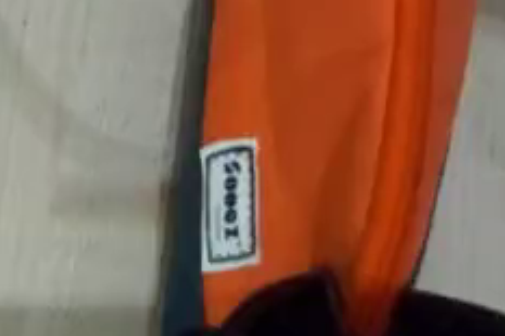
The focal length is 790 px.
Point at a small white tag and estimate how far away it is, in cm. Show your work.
Location: (228, 157)
Edges: (230, 141), (230, 269)
Span in the image = 269 - 141 = 128 px
Actual span ≈ 3.7 cm
Distance from the camera = focal length × actual span / span in the image = 790 × 3.7 / 128 = 22.8 cm
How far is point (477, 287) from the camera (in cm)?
28.1
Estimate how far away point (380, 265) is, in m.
0.19
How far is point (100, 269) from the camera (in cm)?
26.5
